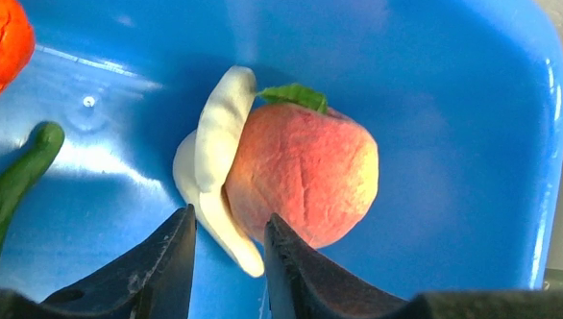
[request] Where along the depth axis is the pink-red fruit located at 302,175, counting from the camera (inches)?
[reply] 6.6 in or so.
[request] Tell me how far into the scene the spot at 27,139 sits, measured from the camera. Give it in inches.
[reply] Close to 6.0 in.
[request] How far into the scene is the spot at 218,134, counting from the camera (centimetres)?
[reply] That's 16.2 cm.
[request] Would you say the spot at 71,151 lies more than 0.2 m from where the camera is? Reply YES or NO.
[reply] NO
